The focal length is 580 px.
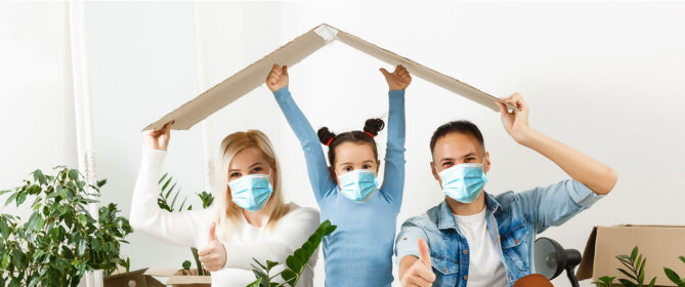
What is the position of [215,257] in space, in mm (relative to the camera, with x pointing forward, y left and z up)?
(1447, 317, -285)

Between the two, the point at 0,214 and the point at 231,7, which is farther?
the point at 231,7

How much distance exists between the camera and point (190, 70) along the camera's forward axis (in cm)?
287

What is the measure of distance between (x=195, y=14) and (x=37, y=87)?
837 millimetres

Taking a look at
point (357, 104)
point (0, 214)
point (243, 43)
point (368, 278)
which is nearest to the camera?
point (368, 278)

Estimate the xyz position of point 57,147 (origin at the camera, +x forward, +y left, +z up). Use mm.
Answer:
(2418, 1188, -15)

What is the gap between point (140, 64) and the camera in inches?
105

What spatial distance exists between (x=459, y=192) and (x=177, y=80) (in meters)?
1.69

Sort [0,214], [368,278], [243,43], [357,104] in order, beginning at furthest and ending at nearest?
[243,43]
[357,104]
[0,214]
[368,278]

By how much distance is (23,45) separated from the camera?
2.34 metres

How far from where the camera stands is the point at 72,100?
2465mm

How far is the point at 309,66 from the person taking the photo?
9.59 feet

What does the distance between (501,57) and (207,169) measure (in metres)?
1.51

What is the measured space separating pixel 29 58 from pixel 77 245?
0.86 metres

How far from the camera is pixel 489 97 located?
1606 mm

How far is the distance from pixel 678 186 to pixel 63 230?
2016 mm

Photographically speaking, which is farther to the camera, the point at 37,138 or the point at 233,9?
the point at 233,9

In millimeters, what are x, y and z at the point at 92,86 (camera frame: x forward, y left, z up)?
(2430, 1048, 238)

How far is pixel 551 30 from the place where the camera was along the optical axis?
2.03 m

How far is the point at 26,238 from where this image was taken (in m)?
1.93

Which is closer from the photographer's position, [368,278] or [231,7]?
[368,278]

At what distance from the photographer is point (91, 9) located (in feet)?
8.04

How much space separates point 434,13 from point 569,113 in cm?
68
